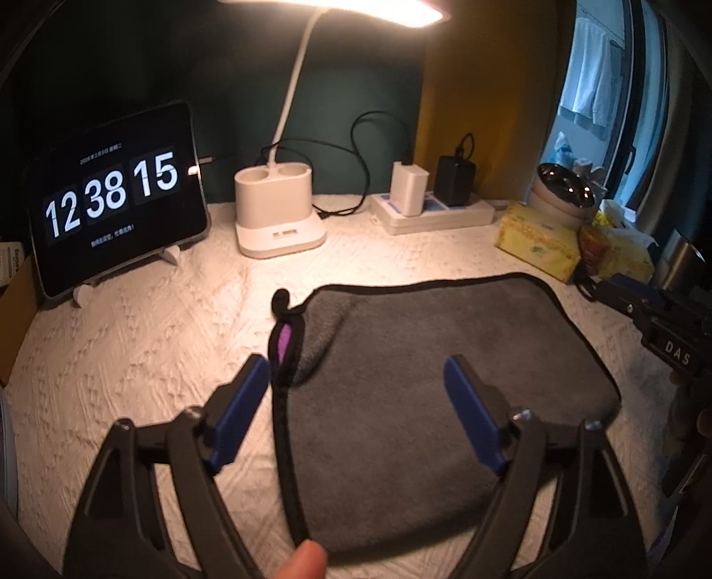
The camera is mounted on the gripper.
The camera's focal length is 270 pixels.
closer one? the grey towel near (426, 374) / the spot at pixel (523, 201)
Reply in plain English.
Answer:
Comparing the grey towel near (426, 374) and the spot at pixel (523, 201), the smaller distance from the camera belongs to the grey towel near (426, 374).
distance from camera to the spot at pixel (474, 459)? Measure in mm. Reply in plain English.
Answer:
The distance between the lens and the spot at pixel (474, 459) is 127 mm.
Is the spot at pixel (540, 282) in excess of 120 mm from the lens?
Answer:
Yep.
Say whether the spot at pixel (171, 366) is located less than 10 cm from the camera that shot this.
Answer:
Nope.
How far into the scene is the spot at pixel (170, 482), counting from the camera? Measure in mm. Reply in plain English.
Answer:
The spot at pixel (170, 482) is at a depth of 110 mm.
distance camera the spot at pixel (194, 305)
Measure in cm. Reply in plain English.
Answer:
The depth of the spot at pixel (194, 305) is 22.2 cm.
